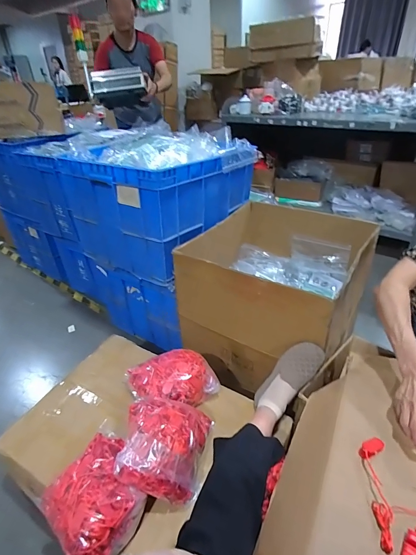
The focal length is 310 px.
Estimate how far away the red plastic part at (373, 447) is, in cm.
54.7
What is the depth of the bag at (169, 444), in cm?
69.6
